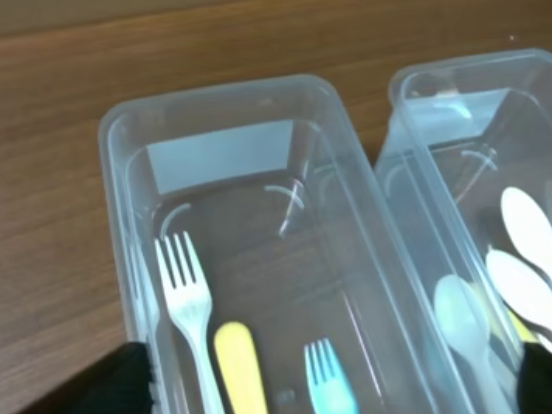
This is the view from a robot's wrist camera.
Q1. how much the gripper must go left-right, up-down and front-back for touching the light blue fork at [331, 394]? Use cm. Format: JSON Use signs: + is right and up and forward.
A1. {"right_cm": -0.3, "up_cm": -17.4, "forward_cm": 14.8}

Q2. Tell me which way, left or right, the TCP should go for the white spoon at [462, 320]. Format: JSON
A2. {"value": "right"}

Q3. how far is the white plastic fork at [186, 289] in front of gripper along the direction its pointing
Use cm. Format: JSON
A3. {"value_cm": 18.3}

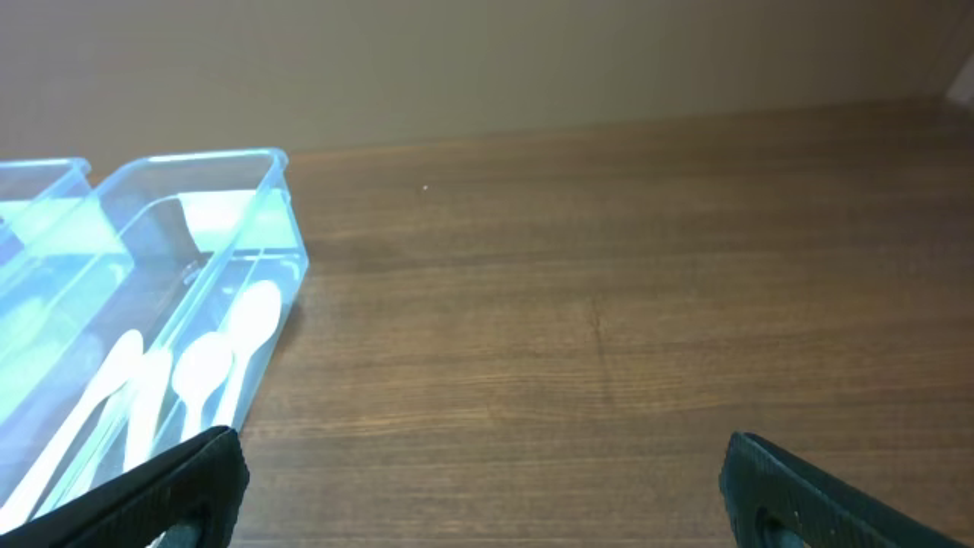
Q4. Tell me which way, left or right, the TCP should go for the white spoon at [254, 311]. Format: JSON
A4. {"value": "left"}

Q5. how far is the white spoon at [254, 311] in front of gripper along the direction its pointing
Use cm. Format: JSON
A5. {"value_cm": 24.3}

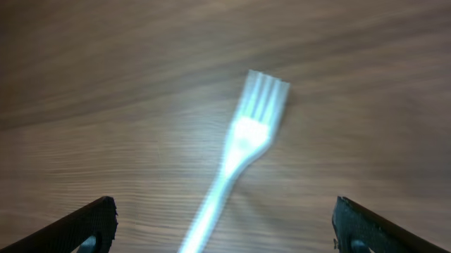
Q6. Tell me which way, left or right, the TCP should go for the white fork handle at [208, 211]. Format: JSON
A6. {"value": "left"}

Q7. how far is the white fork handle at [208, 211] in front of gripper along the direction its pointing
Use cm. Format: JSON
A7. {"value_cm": 5.4}

